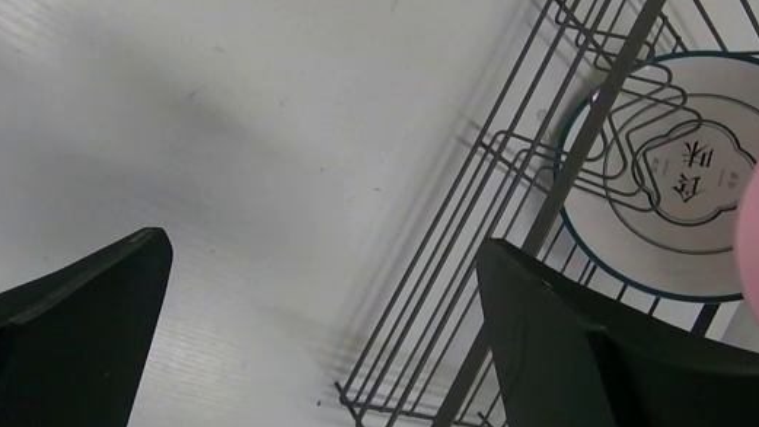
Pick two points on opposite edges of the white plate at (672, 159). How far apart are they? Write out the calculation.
Actual span: about 17.6 cm
Edge pixels: (638, 289), (725, 54)
Apparent span = sqrt((725 - 638)^2 + (289 - 54)^2) = 251 px
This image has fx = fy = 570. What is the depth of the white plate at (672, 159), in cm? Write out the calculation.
Distance = focal length * actual span / apparent span = 570 * 17.6 / 251 = 40.0 cm
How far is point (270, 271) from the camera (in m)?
0.337
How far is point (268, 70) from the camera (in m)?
0.301
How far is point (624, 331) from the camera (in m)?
0.083
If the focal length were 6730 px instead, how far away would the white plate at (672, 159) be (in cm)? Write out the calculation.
Distance = focal length * actual span / apparent span = 6730 * 17.6 / 251 = 471.9 cm
